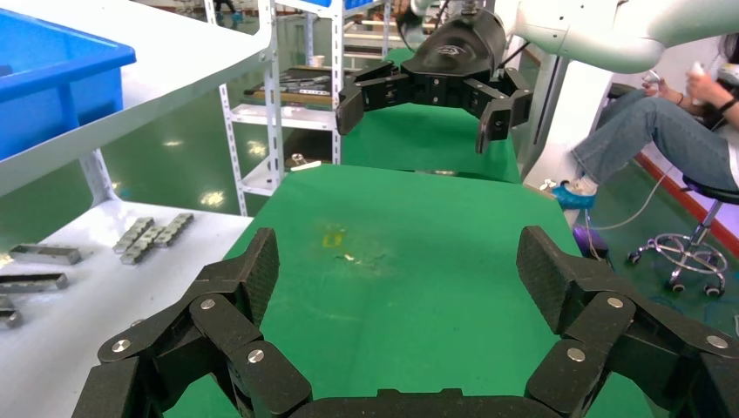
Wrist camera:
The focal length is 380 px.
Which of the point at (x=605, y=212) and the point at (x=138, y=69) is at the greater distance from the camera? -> The point at (x=605, y=212) sits farther back.
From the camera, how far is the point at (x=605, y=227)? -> Roughly 218.8 centimeters.
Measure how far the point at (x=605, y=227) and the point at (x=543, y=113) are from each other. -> That's roughly 92.4 centimeters.
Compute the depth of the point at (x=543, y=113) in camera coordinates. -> I'd say 170.9 centimeters.
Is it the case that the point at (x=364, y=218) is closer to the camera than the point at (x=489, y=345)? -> no
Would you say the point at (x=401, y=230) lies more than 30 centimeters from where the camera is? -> yes
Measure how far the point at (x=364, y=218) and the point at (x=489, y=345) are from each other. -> Around 32.2 centimeters.
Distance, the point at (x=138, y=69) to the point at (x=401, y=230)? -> Best guess: 46.7 centimeters.
